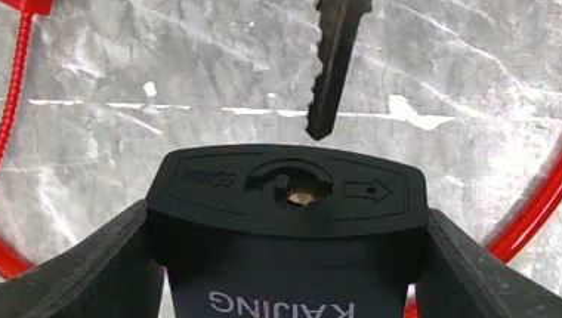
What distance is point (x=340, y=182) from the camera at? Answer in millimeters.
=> 130
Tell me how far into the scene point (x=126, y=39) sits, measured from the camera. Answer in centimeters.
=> 32.1
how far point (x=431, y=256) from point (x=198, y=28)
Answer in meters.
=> 0.226
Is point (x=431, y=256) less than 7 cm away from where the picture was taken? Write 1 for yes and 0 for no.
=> 0
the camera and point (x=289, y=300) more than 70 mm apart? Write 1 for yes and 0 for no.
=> 1
